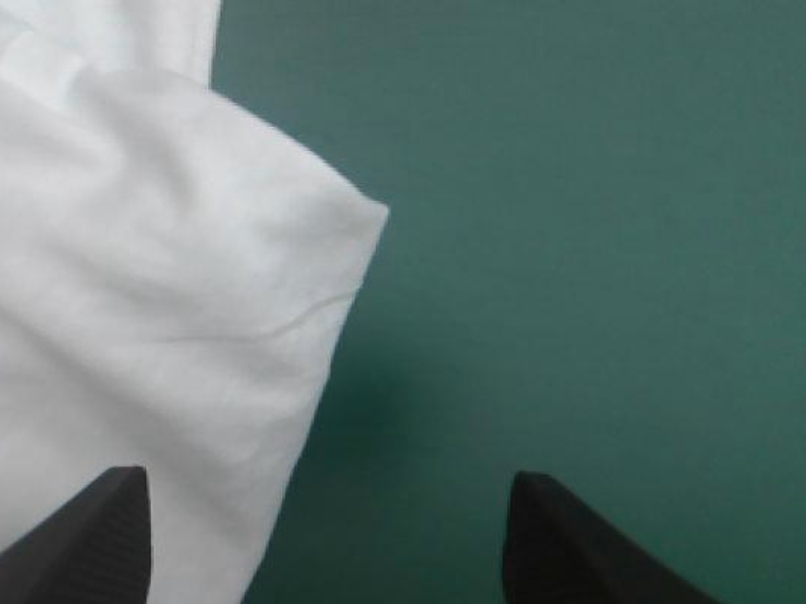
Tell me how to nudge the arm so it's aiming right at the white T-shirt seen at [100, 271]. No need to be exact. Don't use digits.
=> forty-five millimetres to the left; thirty-two millimetres up
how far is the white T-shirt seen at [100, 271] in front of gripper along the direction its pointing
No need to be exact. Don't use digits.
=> thirty-seven millimetres
